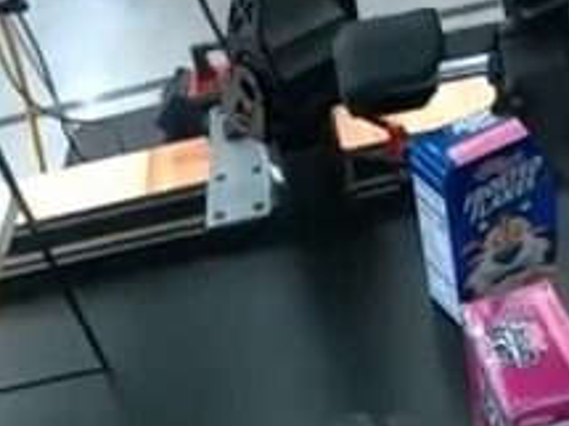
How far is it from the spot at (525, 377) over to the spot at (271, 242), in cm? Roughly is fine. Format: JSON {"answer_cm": 33}
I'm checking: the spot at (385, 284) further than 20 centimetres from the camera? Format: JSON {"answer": true}
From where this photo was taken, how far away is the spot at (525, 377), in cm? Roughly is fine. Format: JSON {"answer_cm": 33}
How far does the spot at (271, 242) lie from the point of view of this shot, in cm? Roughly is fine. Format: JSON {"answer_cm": 65}
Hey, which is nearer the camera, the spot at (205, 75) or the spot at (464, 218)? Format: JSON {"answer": "spot at (464, 218)"}
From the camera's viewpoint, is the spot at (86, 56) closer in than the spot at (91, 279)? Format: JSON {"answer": false}
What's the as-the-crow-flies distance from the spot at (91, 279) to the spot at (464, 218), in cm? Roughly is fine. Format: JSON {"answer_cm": 31}
